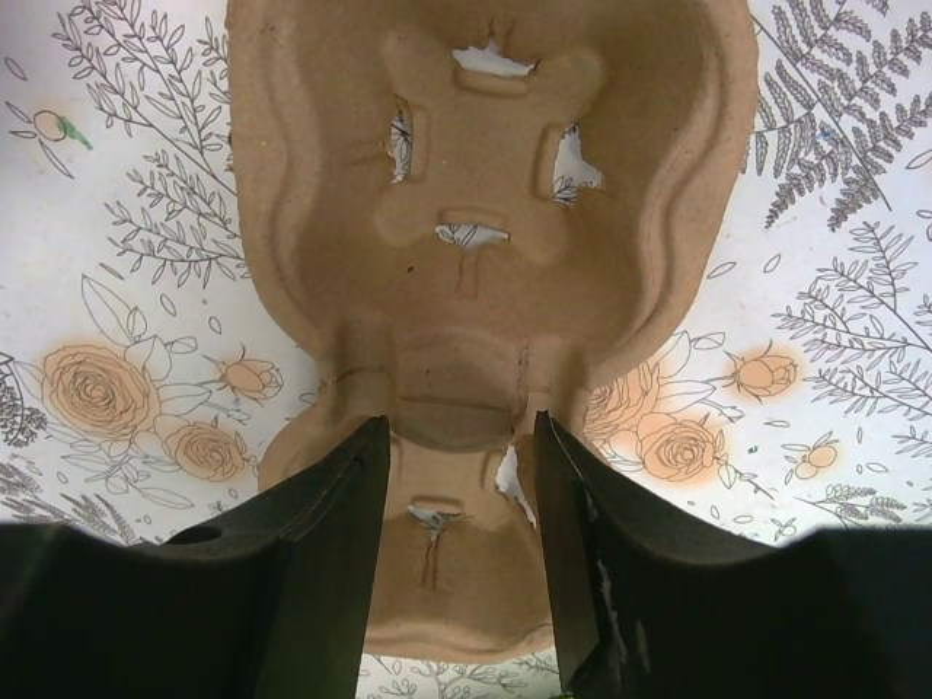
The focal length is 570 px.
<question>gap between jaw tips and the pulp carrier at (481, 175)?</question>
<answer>around 70 millimetres</answer>
